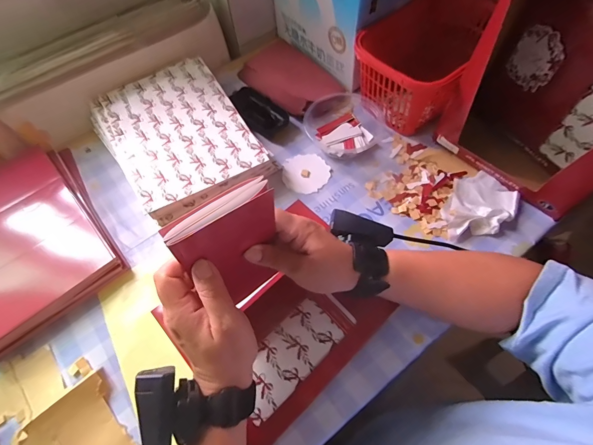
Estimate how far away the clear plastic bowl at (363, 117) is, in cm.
50.8
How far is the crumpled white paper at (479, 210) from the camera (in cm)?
43.5
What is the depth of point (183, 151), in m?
0.48
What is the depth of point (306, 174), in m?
0.49
